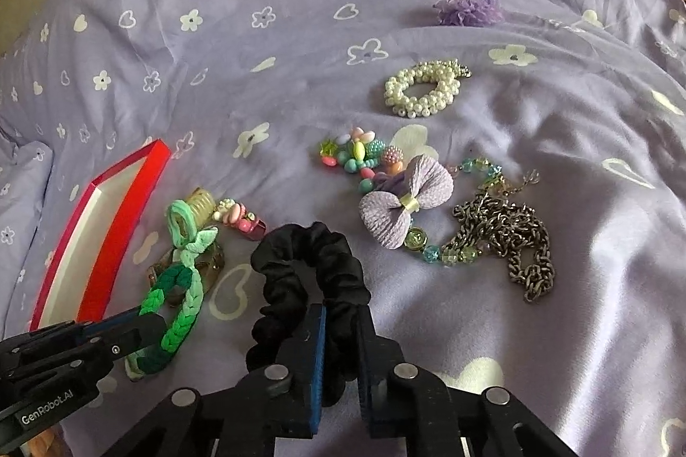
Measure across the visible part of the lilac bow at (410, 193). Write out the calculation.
Physical size ≈ 4.8 cm
Edges: (370, 232), (440, 164)
Size in the image = √((440 - 370)² + (232 - 164)²) = 98 px
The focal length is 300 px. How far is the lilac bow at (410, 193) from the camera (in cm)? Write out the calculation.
Distance from the camera = focal length · physical size / size in the image = 300 · 4.8 / 98 = 14.7 cm
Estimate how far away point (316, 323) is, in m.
0.103
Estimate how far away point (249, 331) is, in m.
0.145
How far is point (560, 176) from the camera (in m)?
0.124
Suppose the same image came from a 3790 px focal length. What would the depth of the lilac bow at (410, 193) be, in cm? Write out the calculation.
Distance from the camera = focal length · physical size / size in the image = 3790 · 4.8 / 98 = 185.6 cm
